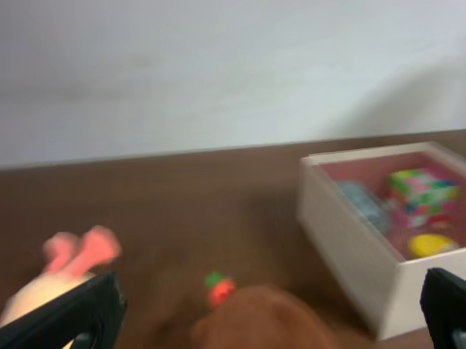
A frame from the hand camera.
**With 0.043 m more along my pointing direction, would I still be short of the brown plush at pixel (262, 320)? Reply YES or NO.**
YES

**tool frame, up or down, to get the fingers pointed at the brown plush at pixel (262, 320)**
down

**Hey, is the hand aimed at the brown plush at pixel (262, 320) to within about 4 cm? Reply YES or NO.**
NO

